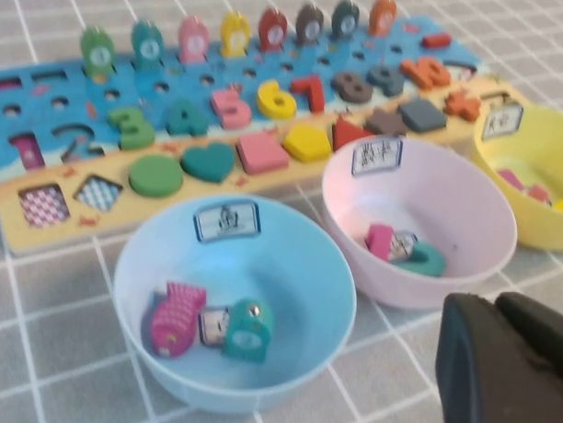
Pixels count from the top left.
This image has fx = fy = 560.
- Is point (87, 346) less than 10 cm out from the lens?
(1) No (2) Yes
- (1) No
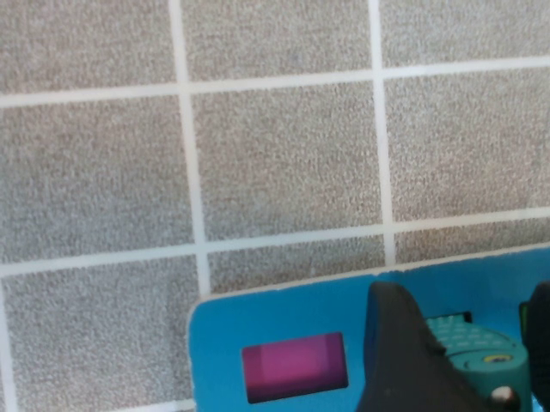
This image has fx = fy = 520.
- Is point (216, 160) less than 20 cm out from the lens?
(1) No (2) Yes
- (2) Yes
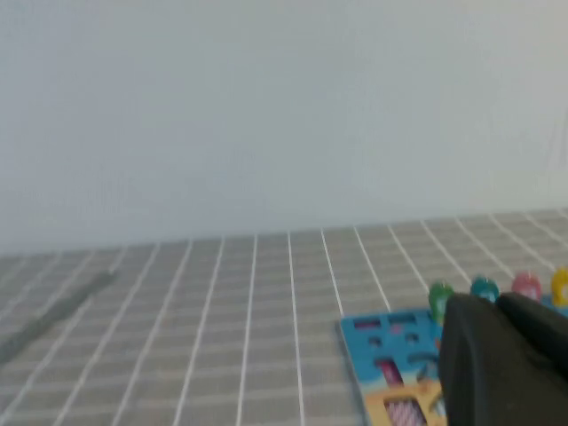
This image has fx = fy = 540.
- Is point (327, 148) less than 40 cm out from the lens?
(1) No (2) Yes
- (1) No
